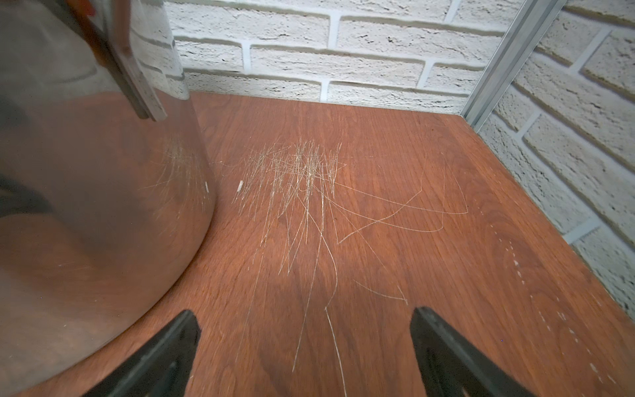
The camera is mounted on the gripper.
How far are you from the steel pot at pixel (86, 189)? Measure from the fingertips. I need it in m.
0.111

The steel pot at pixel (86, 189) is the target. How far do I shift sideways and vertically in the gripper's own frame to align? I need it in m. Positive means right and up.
[-0.098, 0.047]

